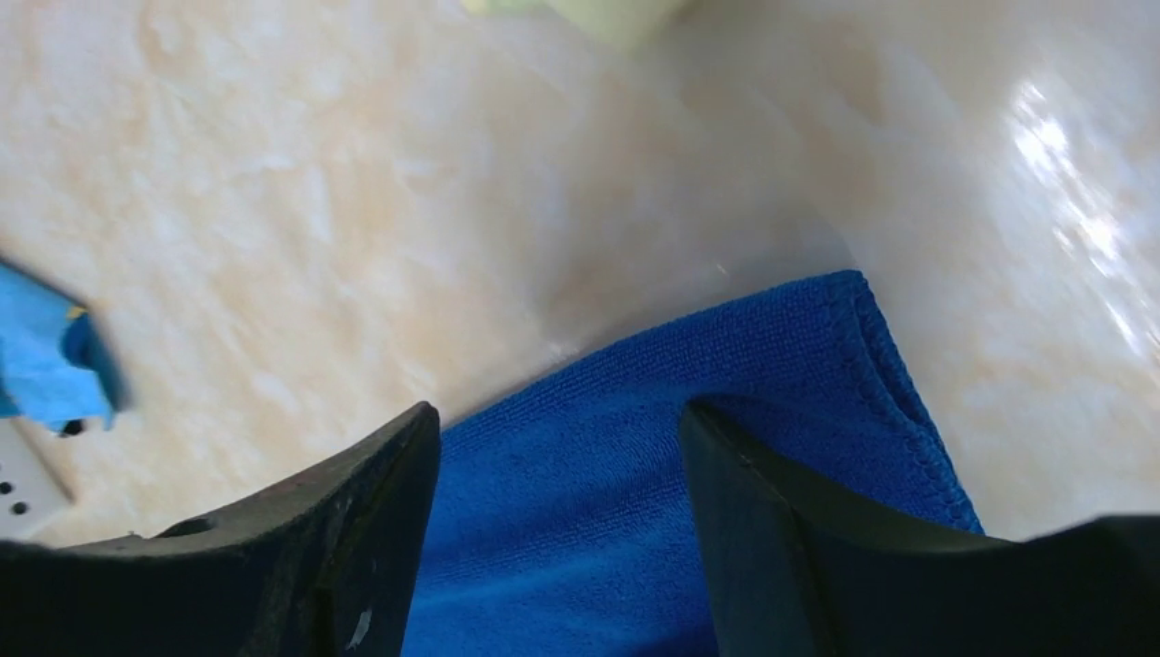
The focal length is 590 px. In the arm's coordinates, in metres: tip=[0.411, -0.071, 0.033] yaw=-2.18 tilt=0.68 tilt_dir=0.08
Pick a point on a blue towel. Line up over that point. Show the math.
Blue towel: pixel (58, 375)
Spot straight below the gripper: (584, 396)
Gap right in the image ≈ -0.285 m
Gap up in the image ≈ -0.053 m (measured in the arm's xy plane; from this camera angle, the point appears above the landing spot)
Image right, in the arm's axes = (cos(yaw), sin(yaw)) = (cos(-2.18), sin(-2.18)) = (-0.572, -0.820)
Image up, in the arm's axes = (-sin(yaw), cos(yaw)) = (0.820, -0.572)
Move = gap right · image right + gap up · image up = -0.285 · (-0.572, -0.820) + (-0.053) · (0.820, -0.572) = (0.120, 0.264) m
Target = tip + move = (0.411, -0.071) + (0.120, 0.264) = (0.531, 0.193) m
Distance to move = √(0.120² + 0.264²) = 0.290 m
Lined up before moving (within 0.02 m)? 0.290 ≥ 0.02, so no
